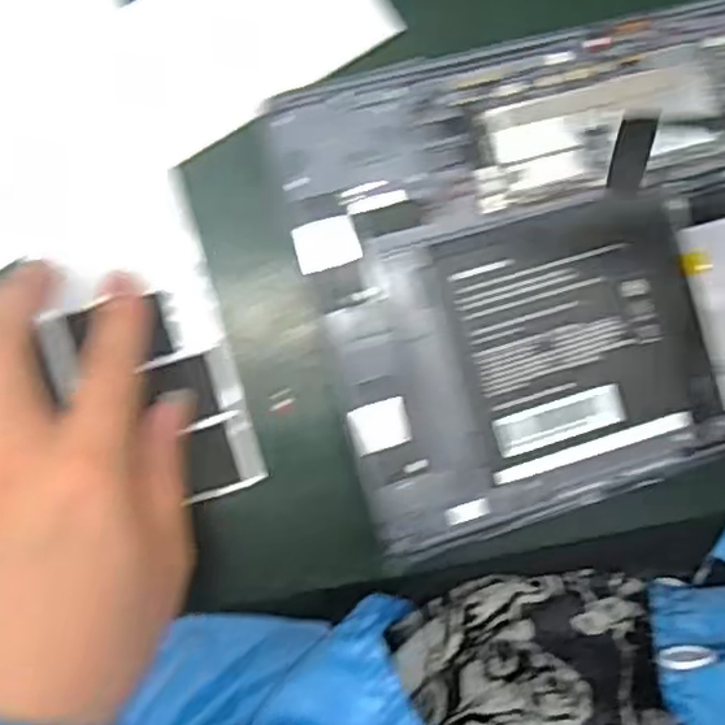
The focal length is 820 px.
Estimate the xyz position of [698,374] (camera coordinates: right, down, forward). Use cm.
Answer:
(12.7, 0.5, 29.6)

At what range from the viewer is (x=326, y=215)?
29.5 centimetres

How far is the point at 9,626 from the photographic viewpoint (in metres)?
0.241

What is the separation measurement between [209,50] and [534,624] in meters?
0.287

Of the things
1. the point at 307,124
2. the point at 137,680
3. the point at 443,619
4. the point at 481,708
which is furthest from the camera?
the point at 443,619

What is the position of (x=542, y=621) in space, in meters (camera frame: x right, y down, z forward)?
(0.087, 0.125, 0.383)

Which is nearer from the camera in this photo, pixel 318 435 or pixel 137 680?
pixel 137 680

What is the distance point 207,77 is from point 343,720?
0.257 m

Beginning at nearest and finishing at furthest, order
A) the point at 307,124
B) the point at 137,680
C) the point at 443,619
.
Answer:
the point at 137,680, the point at 307,124, the point at 443,619

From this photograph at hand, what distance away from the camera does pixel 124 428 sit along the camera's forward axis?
27.8 centimetres

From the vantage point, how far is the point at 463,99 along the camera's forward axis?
29.9 centimetres

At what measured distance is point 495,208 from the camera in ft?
0.976

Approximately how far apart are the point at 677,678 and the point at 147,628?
0.612 feet

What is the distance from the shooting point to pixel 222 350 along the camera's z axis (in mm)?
317

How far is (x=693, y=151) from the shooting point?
299mm

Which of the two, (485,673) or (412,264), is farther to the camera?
(485,673)

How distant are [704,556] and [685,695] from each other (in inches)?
8.19

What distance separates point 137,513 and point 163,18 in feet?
0.600

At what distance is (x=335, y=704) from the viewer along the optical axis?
0.337 m

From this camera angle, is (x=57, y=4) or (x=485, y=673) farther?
(x=485, y=673)

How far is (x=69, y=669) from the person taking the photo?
0.242 meters

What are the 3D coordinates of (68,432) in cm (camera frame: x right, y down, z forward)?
(-8.9, 2.2, 26.3)
